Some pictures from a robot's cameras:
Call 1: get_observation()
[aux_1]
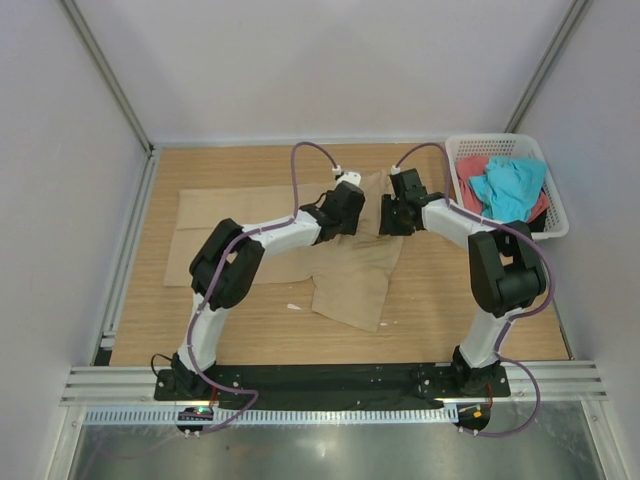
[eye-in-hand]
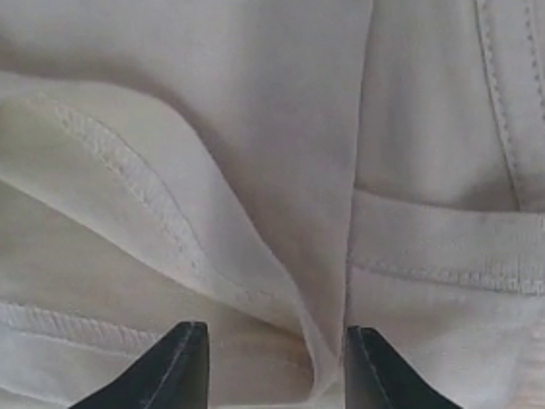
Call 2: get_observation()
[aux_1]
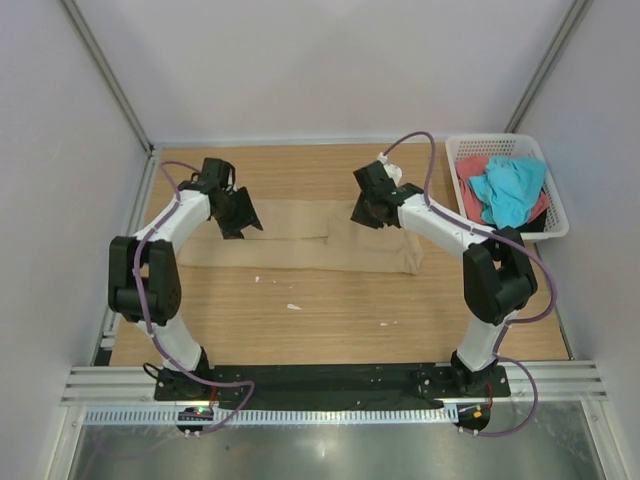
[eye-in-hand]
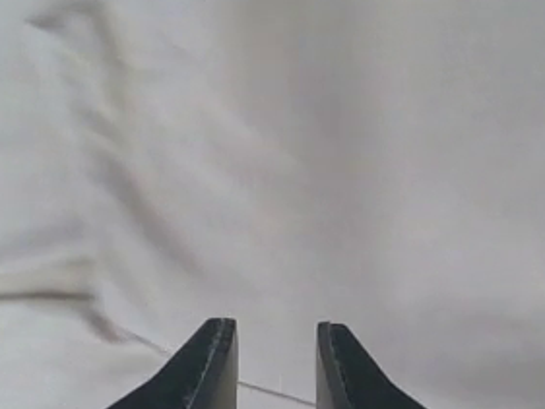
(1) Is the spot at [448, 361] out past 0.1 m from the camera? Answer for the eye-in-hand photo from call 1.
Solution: Yes
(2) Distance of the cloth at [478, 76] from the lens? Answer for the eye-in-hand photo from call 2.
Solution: Around 0.205 m
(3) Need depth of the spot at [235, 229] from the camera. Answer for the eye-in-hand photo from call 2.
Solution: Around 0.237 m
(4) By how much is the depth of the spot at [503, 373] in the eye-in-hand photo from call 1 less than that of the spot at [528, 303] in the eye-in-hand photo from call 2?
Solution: 0.043 m
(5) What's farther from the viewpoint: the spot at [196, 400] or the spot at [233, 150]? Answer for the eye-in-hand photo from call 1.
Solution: The spot at [233, 150]
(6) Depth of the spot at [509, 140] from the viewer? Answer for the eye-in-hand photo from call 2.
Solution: Around 0.206 m
